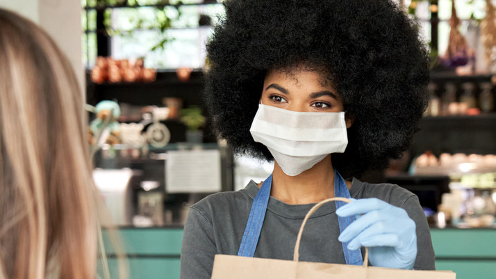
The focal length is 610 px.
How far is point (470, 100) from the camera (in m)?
4.625
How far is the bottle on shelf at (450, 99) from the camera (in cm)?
465.2
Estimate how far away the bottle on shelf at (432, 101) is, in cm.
458.2
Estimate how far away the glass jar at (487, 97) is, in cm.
460.9
